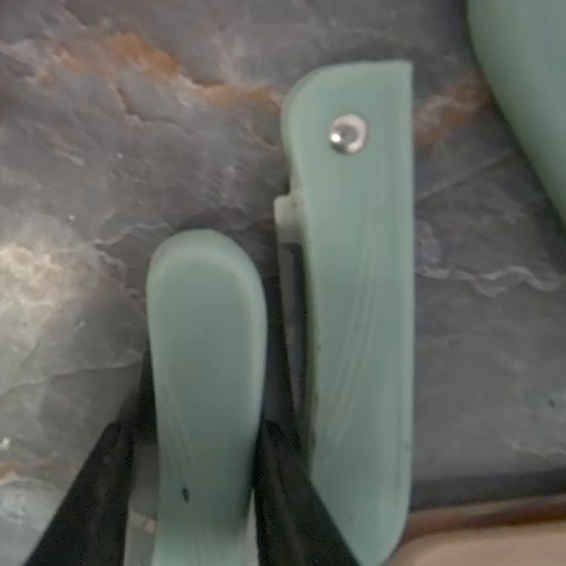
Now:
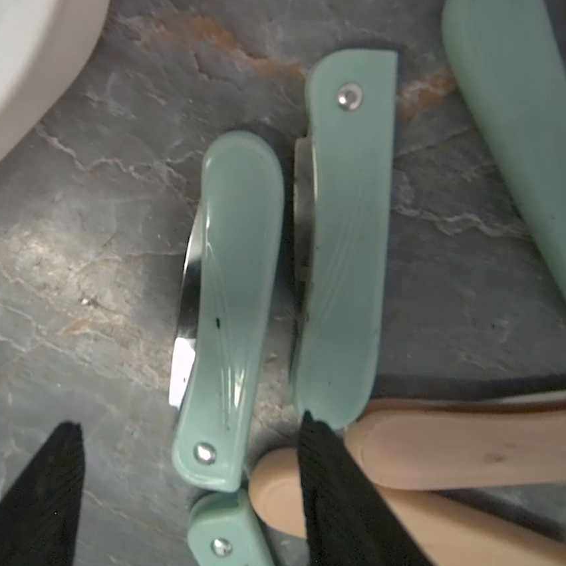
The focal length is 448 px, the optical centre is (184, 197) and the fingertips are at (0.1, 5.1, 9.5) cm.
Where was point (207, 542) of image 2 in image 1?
out of view
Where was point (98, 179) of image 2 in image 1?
[0, 278]
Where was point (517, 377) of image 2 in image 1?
out of view
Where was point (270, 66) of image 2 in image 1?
[228, 94]
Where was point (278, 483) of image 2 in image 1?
out of view
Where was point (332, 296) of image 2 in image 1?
[345, 410]
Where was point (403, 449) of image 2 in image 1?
out of view
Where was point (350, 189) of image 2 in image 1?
[359, 263]
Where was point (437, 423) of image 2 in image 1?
[496, 547]
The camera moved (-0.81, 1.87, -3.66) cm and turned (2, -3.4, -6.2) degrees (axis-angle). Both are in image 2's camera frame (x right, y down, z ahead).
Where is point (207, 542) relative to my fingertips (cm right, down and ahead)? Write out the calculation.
Match in image 1: out of view, so can't triangulate
Estimated depth ~ 13.6 cm
Right of the camera ~ 0.7 cm
Down from the camera ~ 9.8 cm
From the fingertips = (right, down, depth) - fingertips = (0.7, 9.8, 13.6) - (0.1, 5.1, 9.5) = (0.6, 4.7, 4.1) cm
Between the fingers? no
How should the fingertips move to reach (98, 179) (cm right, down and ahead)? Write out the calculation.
Match in image 1: (0, 278)
Lens distortion: small
Without the rotation = (0, 278) rotated by (-2, 3.4, 6.2) degrees = (21, 274)
Shift in y = 274 - 179 = 95 px
Pixels from centre = 274 - 197 = 77 px
Depth = (focal length * move down - pixels from centre * move ahead) / shift = (448 * 1.87 - 77 * (-3.66)) / 95 = (837.76 - (-281.82)) / 95 = 1119.58 / 95 = 11.8 cm
Right of the camera = (x - centre x) * depth / focal length = (98 - 184) * 11.8 / 448 = -2.3 cm
Down from the camera = (y - centre y) * depth / focal length = (179 - 197) * 11.8 / 448 = -0.5 cm
From the fingertips = (right, down, depth) - fingertips = (-2.3, -0.5, 11.8) - (0.1, 5.1, 9.5) = (-2.4, -5.6, 2.3) cm
Between the fingers? no
